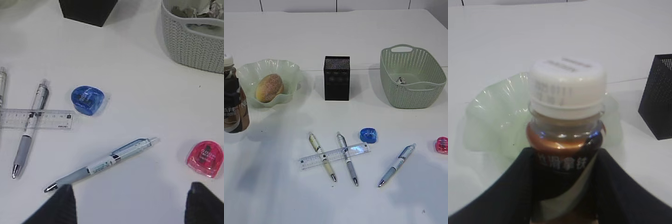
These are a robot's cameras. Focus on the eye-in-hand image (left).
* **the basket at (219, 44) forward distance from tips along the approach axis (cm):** 26.3
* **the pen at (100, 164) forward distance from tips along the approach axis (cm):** 20.1
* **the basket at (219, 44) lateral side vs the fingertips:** right
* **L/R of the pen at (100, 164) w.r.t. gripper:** left
